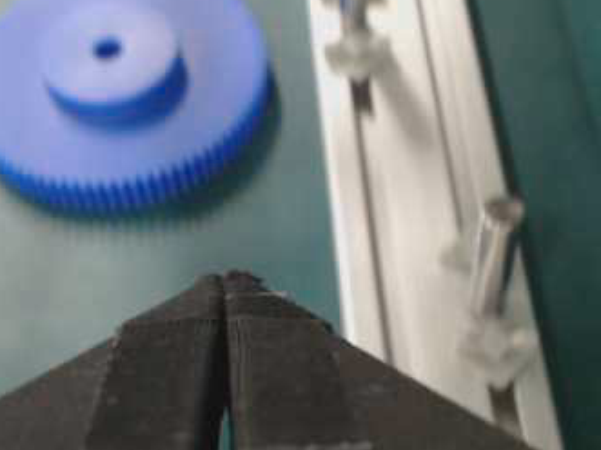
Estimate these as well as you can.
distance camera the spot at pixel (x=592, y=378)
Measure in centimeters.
37.5

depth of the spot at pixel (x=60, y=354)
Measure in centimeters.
39.3

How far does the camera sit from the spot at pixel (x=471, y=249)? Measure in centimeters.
37.5

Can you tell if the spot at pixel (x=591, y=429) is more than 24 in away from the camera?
no

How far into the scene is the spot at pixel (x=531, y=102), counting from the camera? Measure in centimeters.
44.2

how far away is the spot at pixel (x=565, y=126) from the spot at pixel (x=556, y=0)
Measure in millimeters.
63

